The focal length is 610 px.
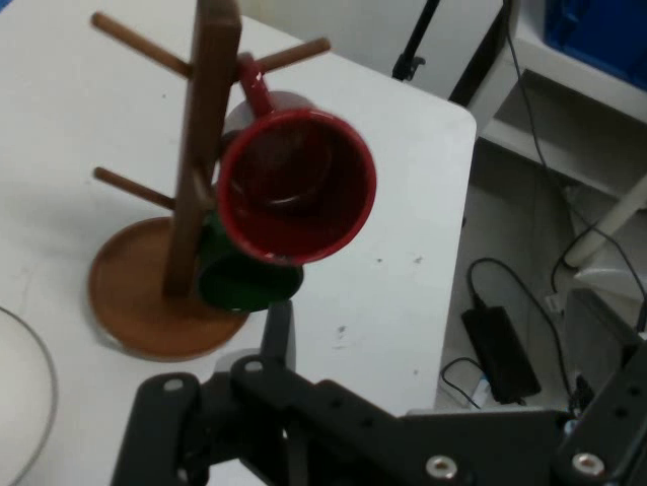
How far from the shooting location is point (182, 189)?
0.434 meters

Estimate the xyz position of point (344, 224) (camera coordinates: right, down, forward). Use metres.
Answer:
(0.014, -0.012, 0.399)

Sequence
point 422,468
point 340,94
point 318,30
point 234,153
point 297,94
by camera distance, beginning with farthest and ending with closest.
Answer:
1. point 318,30
2. point 340,94
3. point 297,94
4. point 234,153
5. point 422,468

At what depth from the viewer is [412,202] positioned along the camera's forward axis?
2.411 feet

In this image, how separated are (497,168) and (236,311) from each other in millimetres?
1313

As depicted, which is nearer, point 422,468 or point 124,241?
point 422,468

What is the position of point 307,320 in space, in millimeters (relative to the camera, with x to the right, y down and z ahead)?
(-15, 76, 603)

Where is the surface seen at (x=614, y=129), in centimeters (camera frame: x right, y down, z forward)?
(72.6, -28.5, 154.7)

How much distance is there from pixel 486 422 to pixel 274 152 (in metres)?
0.347

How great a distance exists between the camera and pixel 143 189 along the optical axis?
17.46 inches

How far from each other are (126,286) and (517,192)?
132.0 cm

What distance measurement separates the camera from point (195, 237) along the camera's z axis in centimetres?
48.4

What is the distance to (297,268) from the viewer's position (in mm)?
497

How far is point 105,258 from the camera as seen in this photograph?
556mm

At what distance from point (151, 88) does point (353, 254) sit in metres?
0.303

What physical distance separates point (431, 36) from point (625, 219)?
59.4cm

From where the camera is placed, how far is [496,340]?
1.321 metres

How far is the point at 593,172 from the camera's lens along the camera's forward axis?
1432 mm

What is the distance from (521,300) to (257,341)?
1023mm

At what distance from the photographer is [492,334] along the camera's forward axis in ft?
4.350

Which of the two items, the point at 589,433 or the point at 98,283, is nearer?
the point at 589,433

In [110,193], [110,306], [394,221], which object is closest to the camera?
[110,306]

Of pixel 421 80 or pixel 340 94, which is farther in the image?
pixel 421 80
